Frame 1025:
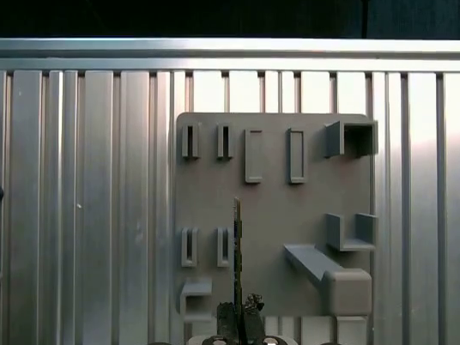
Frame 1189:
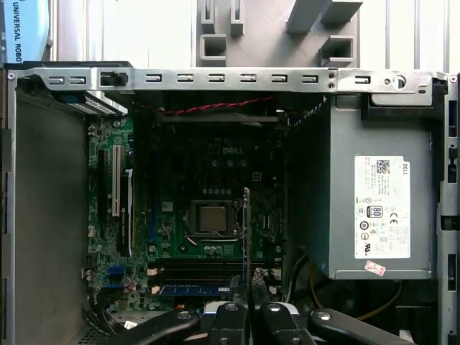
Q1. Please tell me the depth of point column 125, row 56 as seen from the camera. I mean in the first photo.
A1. Roughly 0.373 meters

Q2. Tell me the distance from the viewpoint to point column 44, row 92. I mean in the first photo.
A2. Roughly 0.366 meters

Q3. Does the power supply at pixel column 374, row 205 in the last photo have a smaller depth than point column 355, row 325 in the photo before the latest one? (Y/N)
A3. Y

